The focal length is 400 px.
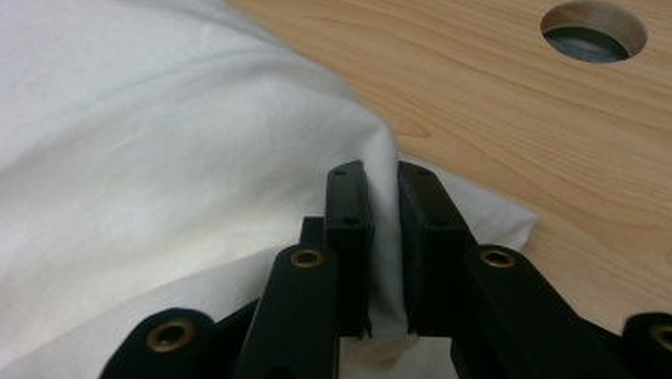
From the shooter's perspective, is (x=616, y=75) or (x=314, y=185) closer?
(x=314, y=185)

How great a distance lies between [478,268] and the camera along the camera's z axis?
0.07 m

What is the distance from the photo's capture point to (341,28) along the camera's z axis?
226mm

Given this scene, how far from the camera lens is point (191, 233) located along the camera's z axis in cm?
10.6

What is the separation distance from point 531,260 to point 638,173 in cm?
6.1

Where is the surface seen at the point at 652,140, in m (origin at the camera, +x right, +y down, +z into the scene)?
(0.134, -0.021, 0.166)

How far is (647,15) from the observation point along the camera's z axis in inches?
8.01

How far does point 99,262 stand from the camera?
106 mm

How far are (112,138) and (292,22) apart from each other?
0.15 metres

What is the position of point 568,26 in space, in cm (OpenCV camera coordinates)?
(12.8, -9.0, 21.5)

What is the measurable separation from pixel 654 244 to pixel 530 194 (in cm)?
4.5

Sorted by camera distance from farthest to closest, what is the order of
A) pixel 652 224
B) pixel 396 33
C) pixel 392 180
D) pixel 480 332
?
pixel 396 33, pixel 652 224, pixel 392 180, pixel 480 332

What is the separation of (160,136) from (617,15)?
0.770 feet

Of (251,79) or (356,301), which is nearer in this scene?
(356,301)

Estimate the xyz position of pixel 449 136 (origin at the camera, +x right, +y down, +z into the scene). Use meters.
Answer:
(0.051, -0.024, 0.179)

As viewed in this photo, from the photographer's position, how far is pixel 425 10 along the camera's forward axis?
0.741 feet

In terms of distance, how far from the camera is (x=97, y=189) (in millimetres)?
109

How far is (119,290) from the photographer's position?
0.345 ft

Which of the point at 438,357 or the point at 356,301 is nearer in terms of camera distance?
the point at 356,301

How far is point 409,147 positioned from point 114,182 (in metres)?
0.12

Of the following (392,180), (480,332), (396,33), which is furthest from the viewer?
(396,33)

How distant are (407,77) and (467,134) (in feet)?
0.15

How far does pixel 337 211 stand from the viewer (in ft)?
0.27
